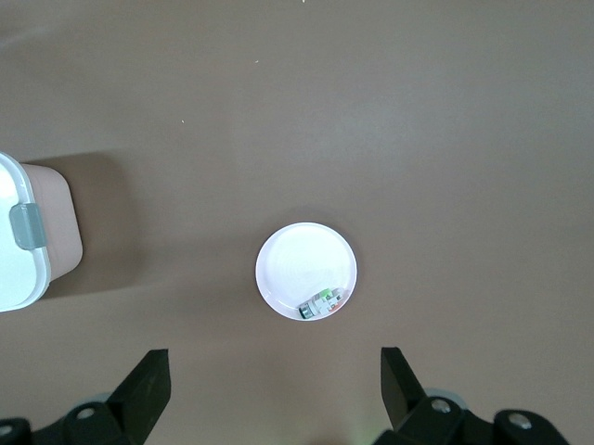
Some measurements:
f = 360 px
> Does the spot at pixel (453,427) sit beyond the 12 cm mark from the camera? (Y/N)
N.
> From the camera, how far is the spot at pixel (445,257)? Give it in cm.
66.7 cm.
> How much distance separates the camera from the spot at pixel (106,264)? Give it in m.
0.673 m.
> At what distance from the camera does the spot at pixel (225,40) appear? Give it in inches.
24.5 in.
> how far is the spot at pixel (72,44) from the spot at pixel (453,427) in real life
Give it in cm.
78.1 cm.
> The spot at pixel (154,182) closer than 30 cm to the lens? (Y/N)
N.
